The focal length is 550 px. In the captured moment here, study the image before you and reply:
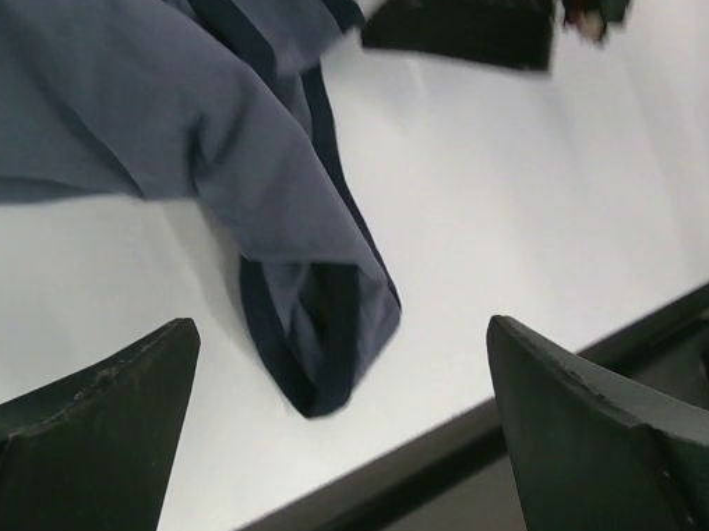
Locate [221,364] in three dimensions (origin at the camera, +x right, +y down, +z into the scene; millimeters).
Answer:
(-63, 47, 258)

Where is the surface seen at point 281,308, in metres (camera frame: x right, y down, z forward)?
(-0.032, 0.019, 0.241)

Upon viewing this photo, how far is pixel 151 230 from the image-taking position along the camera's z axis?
0.247 metres

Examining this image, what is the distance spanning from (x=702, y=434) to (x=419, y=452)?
23.9 centimetres

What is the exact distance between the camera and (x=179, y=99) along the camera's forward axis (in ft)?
0.709

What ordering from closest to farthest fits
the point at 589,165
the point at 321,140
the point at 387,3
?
the point at 387,3 → the point at 321,140 → the point at 589,165

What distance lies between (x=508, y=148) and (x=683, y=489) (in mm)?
281

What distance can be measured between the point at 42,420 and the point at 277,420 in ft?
0.642

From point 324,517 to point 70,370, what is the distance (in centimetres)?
14.2

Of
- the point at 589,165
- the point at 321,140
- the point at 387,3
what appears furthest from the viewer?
the point at 589,165

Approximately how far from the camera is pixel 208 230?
256 millimetres

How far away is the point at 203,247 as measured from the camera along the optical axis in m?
0.255

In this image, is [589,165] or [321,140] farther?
[589,165]

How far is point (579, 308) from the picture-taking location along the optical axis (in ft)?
1.125

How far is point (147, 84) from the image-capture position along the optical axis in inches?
8.48

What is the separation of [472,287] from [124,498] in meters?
0.241

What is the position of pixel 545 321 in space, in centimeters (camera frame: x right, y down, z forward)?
(11.6, 3.4, 33.2)

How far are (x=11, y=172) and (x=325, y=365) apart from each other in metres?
0.157

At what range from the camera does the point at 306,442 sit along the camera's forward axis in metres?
0.273

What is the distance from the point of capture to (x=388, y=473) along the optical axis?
0.289 m

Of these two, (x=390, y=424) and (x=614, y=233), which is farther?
(x=614, y=233)

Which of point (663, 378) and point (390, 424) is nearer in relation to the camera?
point (390, 424)

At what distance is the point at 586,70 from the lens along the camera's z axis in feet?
1.142
